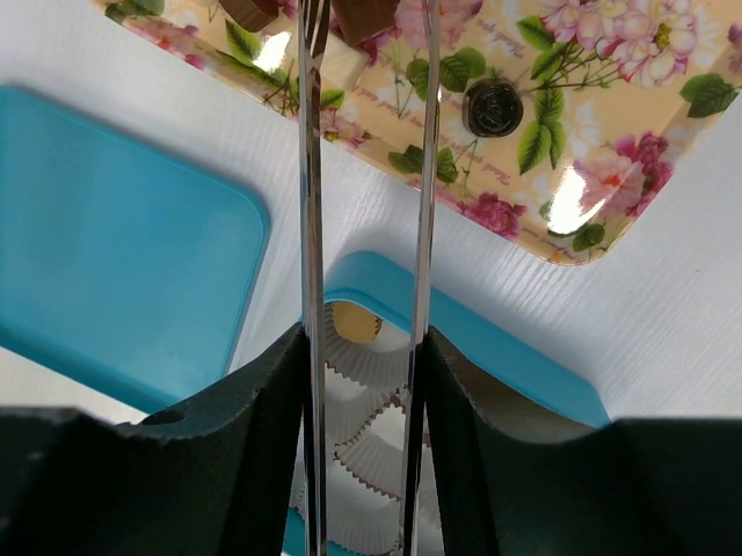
My fingers vs the tray @ (619, 80): how far apart, left to right? Say it as you would aloud. -> right by eleven centimetres
What is the distance that the fingertips are from the teal lid @ (132, 249)? Say it as you would aloud. -> twenty-one centimetres
Distance of the tray @ (619, 80) from the lens? Say it as you would aloud. -> twenty centimetres
